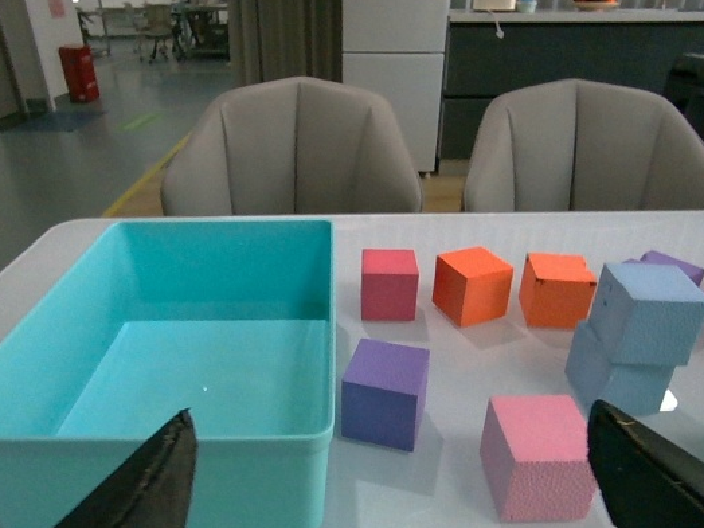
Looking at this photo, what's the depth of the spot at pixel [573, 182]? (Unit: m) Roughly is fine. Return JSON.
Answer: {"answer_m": 1.05}
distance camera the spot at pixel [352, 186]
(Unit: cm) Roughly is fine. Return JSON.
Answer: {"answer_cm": 104}
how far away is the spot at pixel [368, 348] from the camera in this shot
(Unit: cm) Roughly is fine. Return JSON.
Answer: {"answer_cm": 43}
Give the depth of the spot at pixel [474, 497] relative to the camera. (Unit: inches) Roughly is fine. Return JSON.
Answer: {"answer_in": 15}
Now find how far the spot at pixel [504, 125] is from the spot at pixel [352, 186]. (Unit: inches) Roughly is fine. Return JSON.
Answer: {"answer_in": 12}
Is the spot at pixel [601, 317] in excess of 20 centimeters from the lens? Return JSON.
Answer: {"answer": true}
